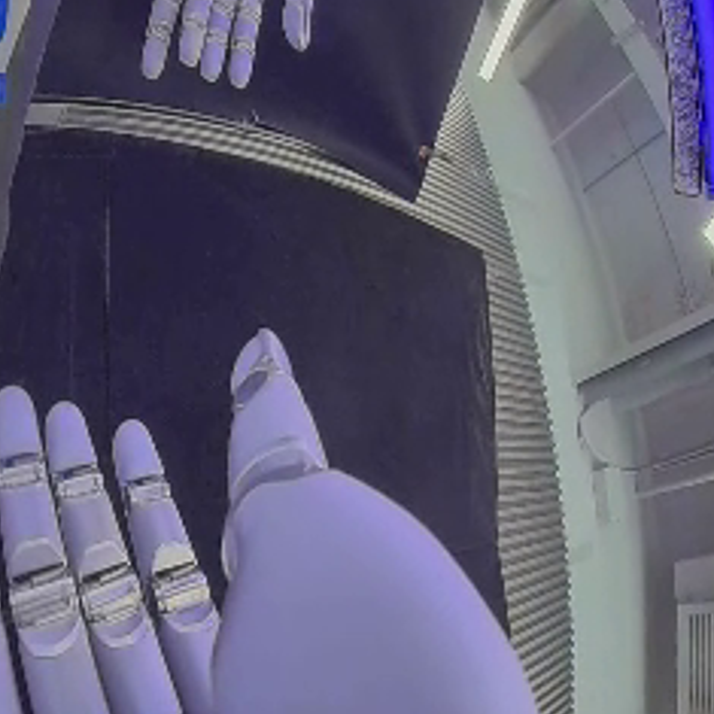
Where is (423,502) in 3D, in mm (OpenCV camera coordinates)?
(179, 294, 1029)

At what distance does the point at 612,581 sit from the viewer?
1847 mm

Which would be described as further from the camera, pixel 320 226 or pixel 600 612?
pixel 600 612

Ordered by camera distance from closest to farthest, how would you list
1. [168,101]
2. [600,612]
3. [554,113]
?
1. [168,101]
2. [600,612]
3. [554,113]

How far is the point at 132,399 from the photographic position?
2.169 ft

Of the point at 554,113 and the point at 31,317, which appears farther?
the point at 554,113

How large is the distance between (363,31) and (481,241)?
944mm

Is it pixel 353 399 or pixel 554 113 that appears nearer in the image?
pixel 353 399

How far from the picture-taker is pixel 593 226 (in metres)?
2.794

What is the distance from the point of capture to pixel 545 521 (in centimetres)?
152.7

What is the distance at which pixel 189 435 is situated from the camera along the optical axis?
70.8cm

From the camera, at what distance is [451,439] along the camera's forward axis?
3.773 ft

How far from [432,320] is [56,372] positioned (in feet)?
3.165

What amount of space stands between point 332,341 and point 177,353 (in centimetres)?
36.2

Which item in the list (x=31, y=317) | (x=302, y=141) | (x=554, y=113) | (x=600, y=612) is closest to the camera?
(x=31, y=317)

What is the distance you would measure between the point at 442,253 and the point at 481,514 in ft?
2.126

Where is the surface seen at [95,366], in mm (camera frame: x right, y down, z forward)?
(-462, -6, 636)

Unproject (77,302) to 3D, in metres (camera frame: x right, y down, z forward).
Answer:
(-0.502, -0.106, 0.642)

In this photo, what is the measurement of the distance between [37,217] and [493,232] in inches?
68.06

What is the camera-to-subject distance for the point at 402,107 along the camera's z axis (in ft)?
3.770

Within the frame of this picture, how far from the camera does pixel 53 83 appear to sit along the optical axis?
0.741 m

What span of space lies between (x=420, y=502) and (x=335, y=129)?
0.841 metres

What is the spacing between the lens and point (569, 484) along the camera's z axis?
173.6 cm
